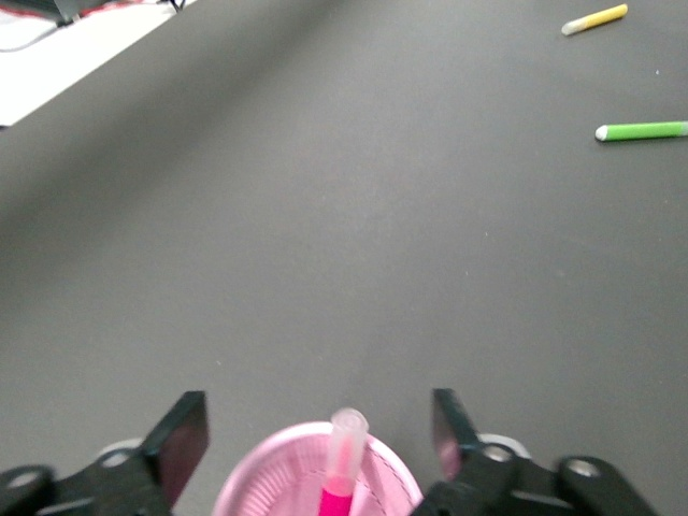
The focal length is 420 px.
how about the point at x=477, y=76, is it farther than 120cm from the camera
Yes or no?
No
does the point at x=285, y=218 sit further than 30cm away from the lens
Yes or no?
Yes
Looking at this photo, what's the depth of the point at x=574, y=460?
10.3cm
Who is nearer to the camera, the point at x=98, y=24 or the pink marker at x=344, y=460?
The pink marker at x=344, y=460
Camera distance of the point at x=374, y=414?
28.7cm
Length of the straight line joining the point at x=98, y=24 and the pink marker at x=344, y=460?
68.8cm
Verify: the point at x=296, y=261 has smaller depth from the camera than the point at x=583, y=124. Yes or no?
Yes
